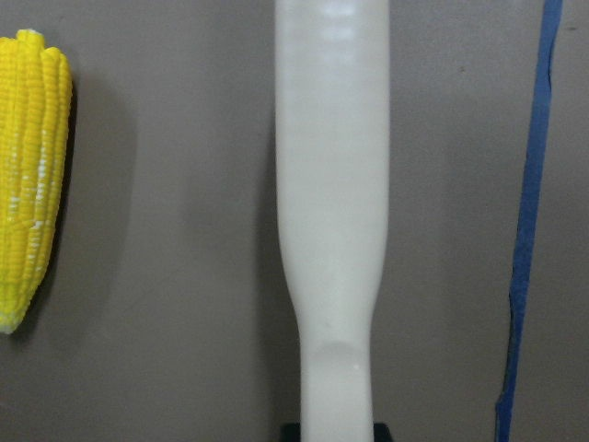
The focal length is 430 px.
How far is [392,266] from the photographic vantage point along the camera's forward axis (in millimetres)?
262

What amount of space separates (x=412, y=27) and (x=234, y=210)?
0.16 m

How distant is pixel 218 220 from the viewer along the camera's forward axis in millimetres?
280

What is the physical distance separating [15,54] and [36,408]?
0.782 feet

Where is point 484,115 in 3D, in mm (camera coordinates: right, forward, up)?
(113, 253, 62)

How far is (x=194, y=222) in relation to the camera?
0.28 metres

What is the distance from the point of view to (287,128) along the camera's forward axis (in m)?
0.13

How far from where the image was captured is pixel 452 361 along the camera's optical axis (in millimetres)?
255

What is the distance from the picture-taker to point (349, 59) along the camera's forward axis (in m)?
0.13

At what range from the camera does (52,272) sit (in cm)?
29.9

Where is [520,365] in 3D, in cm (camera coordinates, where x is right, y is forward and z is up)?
(13.2, 24.9, -8.5)

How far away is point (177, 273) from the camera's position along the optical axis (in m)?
0.28

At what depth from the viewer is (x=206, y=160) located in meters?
0.28

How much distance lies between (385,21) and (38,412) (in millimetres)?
334

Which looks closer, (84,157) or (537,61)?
(537,61)

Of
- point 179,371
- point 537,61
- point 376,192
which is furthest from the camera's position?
point 179,371

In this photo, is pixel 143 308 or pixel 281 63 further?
pixel 143 308

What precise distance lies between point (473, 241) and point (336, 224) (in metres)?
0.16

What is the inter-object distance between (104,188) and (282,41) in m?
0.21

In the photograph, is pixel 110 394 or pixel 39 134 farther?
pixel 110 394

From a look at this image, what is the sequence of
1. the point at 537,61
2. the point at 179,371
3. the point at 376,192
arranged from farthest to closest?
the point at 179,371 → the point at 537,61 → the point at 376,192

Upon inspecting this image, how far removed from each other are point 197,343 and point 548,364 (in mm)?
215

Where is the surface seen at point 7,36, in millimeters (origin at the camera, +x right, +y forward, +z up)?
(-209, 307, 133)
